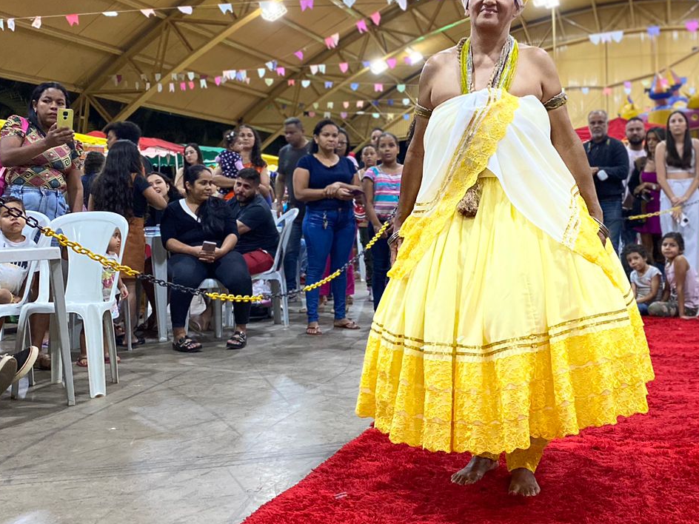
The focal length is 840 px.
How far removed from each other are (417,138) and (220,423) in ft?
5.14

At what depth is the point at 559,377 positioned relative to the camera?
229cm

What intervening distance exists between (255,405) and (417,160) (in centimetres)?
162

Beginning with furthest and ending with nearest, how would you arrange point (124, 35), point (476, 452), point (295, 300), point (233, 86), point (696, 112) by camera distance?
point (233, 86) > point (124, 35) > point (696, 112) > point (295, 300) > point (476, 452)

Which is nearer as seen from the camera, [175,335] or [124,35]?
[175,335]

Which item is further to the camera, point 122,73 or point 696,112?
point 122,73

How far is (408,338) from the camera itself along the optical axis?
244cm

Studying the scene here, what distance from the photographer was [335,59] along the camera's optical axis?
70.6 feet

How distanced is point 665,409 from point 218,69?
53.6 feet

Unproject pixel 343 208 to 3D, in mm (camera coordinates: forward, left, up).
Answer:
(6053, 36, 389)

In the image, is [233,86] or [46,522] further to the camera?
[233,86]

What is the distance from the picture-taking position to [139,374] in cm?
487

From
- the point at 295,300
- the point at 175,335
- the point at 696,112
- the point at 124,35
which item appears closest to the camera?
the point at 175,335

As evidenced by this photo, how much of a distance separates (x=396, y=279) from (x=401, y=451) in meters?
0.80

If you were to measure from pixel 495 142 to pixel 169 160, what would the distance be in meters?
11.1

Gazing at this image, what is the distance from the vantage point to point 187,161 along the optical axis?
7792mm

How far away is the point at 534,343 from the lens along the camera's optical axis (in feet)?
7.69

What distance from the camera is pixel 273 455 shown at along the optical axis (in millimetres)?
3169

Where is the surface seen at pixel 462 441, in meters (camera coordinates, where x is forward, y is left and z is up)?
(2.34, -0.31, -0.49)

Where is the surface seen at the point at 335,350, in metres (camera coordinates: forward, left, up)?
(5.40, 0.08, -0.56)

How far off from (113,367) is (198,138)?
17723 mm

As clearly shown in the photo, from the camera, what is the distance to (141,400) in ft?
13.7

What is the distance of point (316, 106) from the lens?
76.0ft
